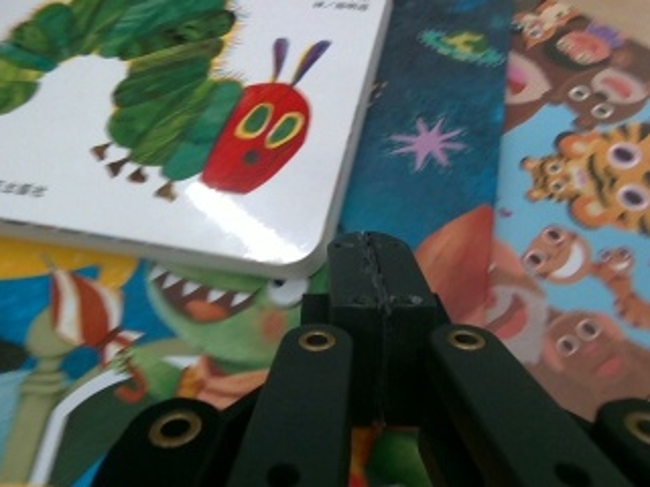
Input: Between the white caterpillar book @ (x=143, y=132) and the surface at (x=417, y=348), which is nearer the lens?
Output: The surface at (x=417, y=348)
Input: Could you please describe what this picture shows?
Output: A black robot gripper is held over several brightly illustrated children's books, including a white one with a green, red-headed caterpillar on its cover.
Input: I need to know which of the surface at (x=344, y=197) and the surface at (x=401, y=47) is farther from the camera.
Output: The surface at (x=401, y=47)
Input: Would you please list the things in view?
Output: Illustrated children's books and a black gripper
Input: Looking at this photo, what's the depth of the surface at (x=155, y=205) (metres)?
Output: 0.126 m
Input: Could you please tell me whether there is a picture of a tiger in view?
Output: Yes, there is a picture of a tiger on the right.
